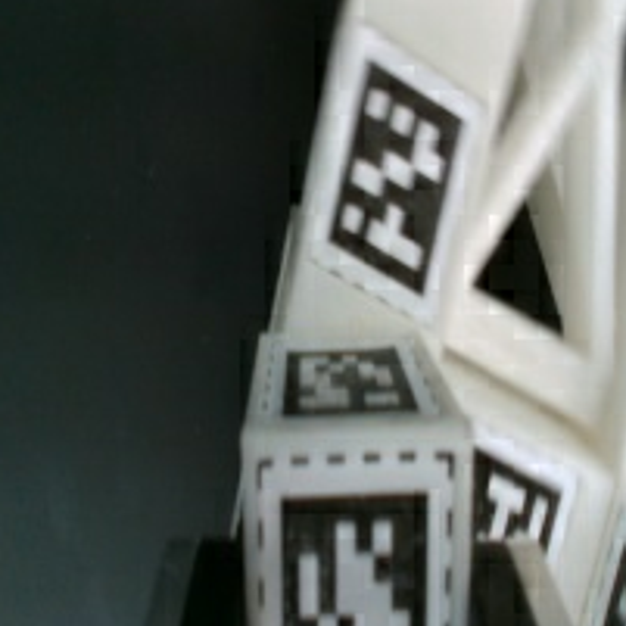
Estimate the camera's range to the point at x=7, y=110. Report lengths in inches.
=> Roughly 7.3 in.
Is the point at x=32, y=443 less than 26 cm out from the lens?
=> Yes.
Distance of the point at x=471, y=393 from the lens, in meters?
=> Roughly 0.107 m.
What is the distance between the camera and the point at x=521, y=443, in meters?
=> Roughly 0.107 m.
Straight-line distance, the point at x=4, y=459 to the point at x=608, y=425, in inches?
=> Roughly 8.4 in.
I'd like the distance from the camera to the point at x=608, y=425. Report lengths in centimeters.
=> Roughly 11.2 cm.
